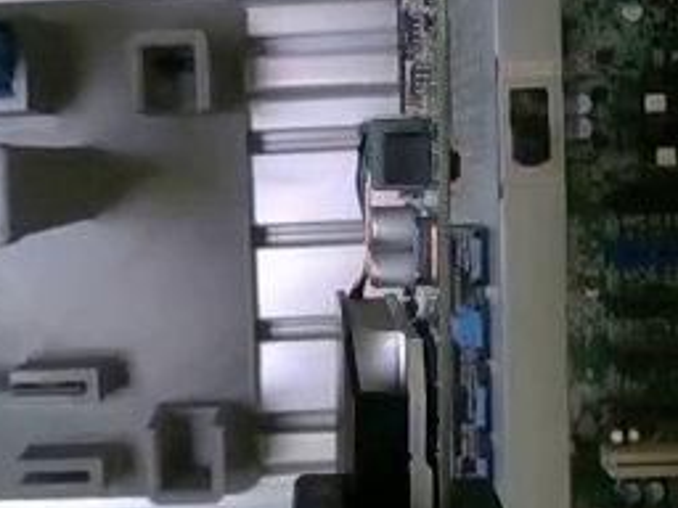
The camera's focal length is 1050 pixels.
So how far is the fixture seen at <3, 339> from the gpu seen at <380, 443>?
0.311m.
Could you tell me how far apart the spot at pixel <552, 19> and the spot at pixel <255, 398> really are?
0.233m.
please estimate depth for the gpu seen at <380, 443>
0.159m.
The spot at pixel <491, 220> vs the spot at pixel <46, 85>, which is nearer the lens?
The spot at pixel <491, 220>.
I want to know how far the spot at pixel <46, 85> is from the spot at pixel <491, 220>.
0.210m.
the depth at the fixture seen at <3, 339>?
0.434m.
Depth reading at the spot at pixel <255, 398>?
0.441m.
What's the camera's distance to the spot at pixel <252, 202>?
0.435m.
